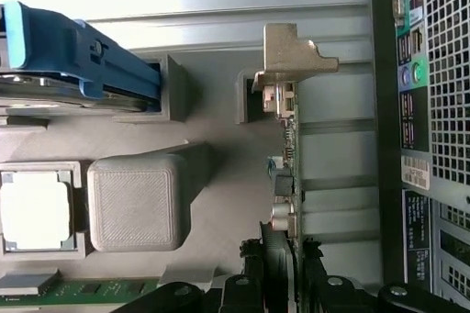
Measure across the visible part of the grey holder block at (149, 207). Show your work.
Real span ≈ 3.0 cm
Edge pixels: (149, 152), (149, 251)
Span in pixels = 251 − 152 = 99 px
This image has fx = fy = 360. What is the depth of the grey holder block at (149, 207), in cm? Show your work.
Depth = focal length × real span / span in pixels = 360 × 3.0 / 99 = 10.9 cm
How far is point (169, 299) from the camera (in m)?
0.097
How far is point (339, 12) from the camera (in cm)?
24.7
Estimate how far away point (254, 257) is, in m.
0.134
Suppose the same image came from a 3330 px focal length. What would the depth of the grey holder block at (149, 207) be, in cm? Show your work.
Depth = focal length × real span / span in pixels = 3330 × 3.0 / 99 = 100.9 cm
